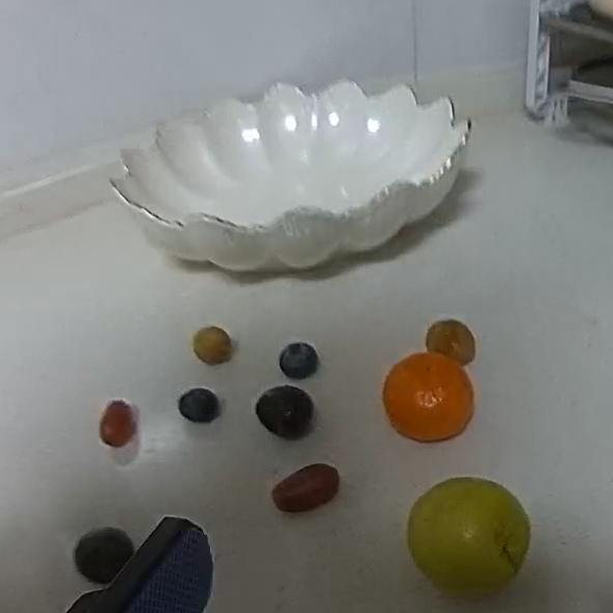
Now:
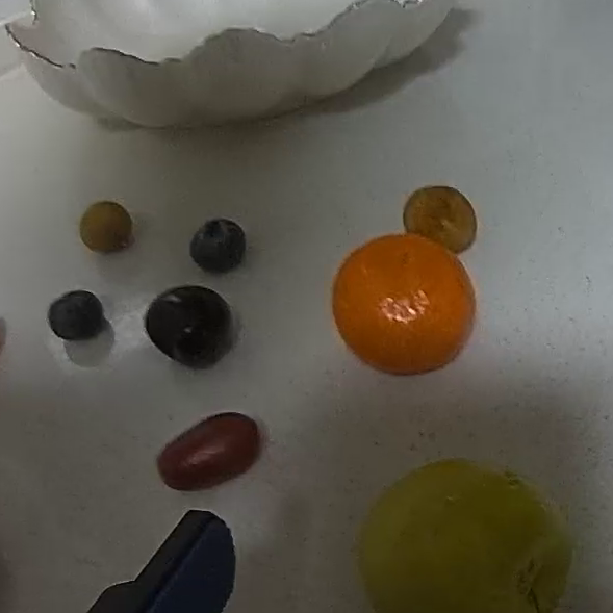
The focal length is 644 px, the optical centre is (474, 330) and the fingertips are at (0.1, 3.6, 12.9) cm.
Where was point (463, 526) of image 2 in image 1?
[463, 511]
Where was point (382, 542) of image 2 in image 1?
[417, 527]
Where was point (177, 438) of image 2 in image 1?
[283, 480]
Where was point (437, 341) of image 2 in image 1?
[452, 419]
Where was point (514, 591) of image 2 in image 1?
[494, 544]
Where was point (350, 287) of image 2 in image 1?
[394, 386]
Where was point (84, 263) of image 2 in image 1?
[195, 369]
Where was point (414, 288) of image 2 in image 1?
[436, 386]
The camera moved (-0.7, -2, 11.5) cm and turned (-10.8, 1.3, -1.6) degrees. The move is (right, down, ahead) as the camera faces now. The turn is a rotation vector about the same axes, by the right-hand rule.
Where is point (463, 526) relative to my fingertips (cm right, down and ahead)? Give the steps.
Match in image 1: (463, 511)
Lens distortion: small
Without the rotation = (463, 511) rotated by (10.8, -1.3, 1.6) degrees = (446, 385)
Disparity in y = 385 - 526 = -141 px
Pixels from centre = 385 - 330 = 55 px
Depth = (focal length * move down - pixels from centre * move ahead) / disparity = (644 * (-2) - 55 * 11.5) / (-141) = (-1288 - 632.5) / (-141) = -1920.5 / (-141) = 13.6 cm
Right of the camera ~ -0.2 cm
Down from the camera ~ 4.3 cm
Offset = (right, down, depth) - fingertips = (-0.2, 4.3, 13.6) - (0.1, 3.6, 12.9) = (-0.3, 0.7, 0.7) cm
Between the fingers? yes
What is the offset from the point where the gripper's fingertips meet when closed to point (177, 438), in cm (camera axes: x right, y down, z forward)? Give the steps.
Match in image 1: (283, 480)
Lens distortion: too large to triangulate
Depth by eye ~ 17.2 cm
Right of the camera ~ -8.7 cm
Down from the camera ~ 3.2 cm
Offset = (right, down, depth) - fingertips = (-8.7, 3.2, 17.2) - (0.1, 3.6, 12.9) = (-8.8, -0.4, 4.3) cm
Between the fingers? no
